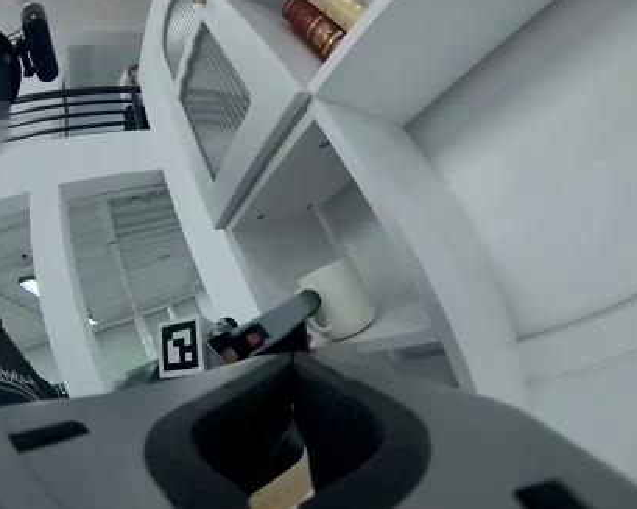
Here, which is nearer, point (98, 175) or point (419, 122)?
point (419, 122)

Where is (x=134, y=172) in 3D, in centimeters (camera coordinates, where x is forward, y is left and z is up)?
(136.2, 134.0, 59.9)

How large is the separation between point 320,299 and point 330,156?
19.5 cm

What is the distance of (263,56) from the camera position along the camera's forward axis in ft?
0.673

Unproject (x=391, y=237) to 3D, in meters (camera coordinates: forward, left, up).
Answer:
(0.197, -0.062, 0.014)

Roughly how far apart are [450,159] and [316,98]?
0.261 m

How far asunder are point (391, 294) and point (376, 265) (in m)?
0.071

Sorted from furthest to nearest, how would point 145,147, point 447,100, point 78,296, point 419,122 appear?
1. point 145,147
2. point 78,296
3. point 419,122
4. point 447,100

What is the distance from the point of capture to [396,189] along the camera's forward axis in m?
0.218

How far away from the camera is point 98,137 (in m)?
1.225

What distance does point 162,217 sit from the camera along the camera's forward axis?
2.363 meters

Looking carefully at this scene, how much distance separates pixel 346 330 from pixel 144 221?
9.176ft

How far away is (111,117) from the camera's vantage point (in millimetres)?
1561

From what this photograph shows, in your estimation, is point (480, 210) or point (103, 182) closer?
point (480, 210)

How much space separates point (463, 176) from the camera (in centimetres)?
34.2

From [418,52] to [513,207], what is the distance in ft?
0.852

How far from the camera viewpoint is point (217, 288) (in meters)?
1.244

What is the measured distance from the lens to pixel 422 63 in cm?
21.9

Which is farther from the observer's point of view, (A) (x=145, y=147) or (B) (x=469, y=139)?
(A) (x=145, y=147)

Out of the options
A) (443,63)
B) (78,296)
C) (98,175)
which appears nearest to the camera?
(443,63)

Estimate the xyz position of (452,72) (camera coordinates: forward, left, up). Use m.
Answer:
(0.263, -0.200, 0.257)

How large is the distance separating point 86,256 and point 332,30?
126.44 inches

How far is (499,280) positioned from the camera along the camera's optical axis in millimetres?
344
